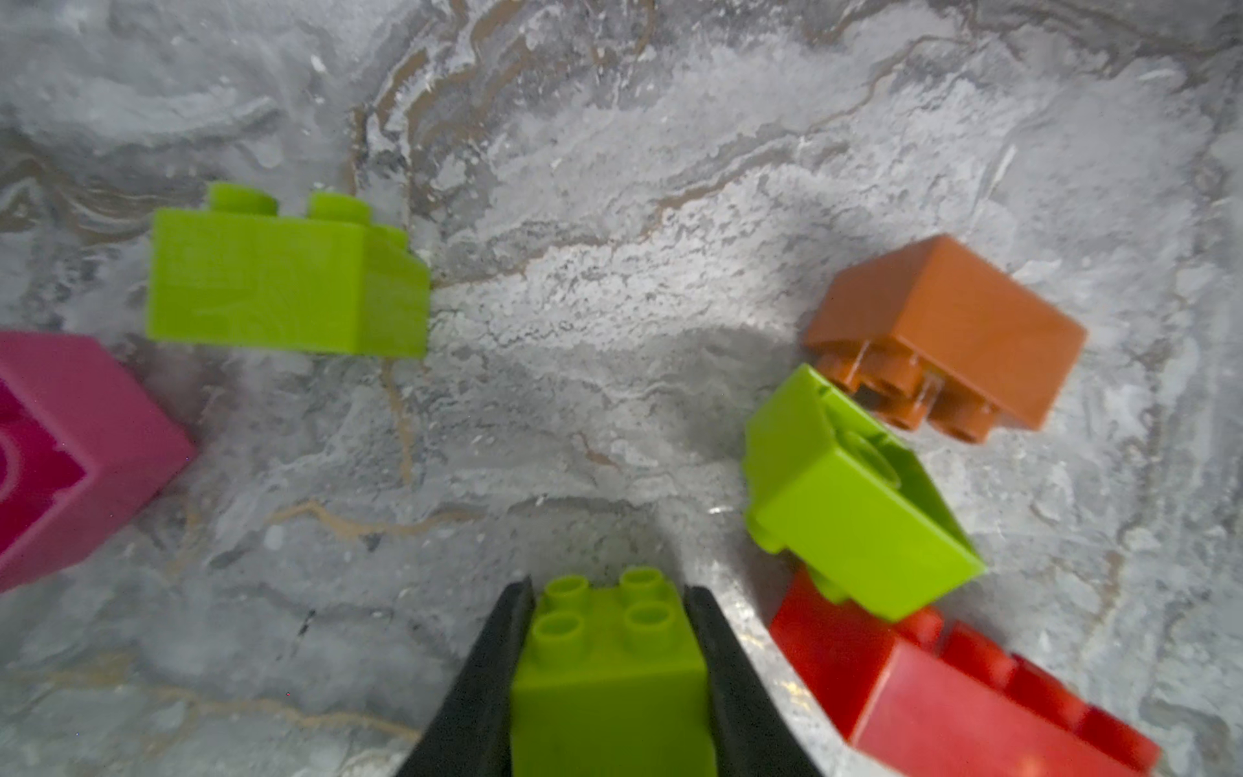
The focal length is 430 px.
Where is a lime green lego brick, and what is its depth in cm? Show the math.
Location: (610, 678)
Edge pixels: (515, 672), (706, 672)
Size in pixels = 706 - 515 = 191 px
Physical size ≈ 3.2 cm
Depth = focal length * physical size / size in pixels = 430 * 3.2 / 191 = 7.2 cm
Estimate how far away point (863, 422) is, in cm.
8.9
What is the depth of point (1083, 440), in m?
0.108
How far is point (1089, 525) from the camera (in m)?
0.108
